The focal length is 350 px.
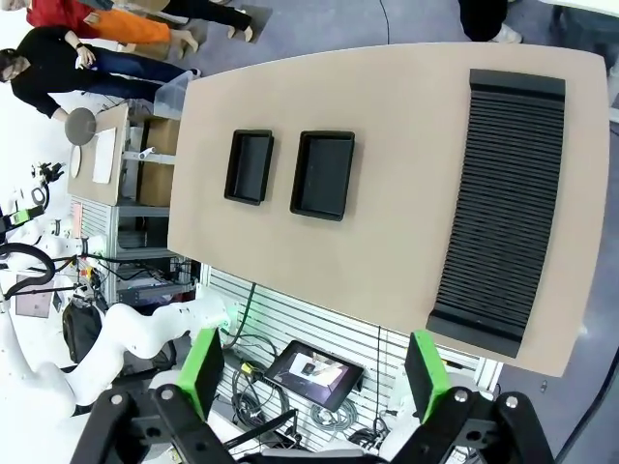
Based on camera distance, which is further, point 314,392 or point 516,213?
point 314,392

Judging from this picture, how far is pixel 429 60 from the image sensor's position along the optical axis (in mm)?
607

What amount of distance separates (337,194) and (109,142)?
171.9cm

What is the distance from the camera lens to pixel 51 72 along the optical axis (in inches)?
58.23

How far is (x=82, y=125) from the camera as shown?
1817 millimetres

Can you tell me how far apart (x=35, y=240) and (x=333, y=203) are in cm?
250.0

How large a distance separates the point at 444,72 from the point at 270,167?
477 mm

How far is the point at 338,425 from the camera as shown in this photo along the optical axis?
90.6cm

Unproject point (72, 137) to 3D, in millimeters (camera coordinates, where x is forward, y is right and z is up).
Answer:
(1770, -1511, 656)

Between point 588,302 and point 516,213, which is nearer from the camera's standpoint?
point 516,213

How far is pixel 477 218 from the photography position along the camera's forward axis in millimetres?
559

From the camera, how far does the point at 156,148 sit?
2.11 m

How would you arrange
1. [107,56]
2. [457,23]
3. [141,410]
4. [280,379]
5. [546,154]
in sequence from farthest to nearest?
[107,56]
[457,23]
[280,379]
[546,154]
[141,410]

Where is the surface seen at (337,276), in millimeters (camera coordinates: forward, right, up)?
(758, 61, -80)

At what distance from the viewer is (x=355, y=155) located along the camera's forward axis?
0.72 metres

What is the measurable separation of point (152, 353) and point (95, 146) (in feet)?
5.72

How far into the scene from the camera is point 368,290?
712 millimetres

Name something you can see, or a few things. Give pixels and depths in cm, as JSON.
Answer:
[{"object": "trays", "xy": [250, 167], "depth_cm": 90.1}]
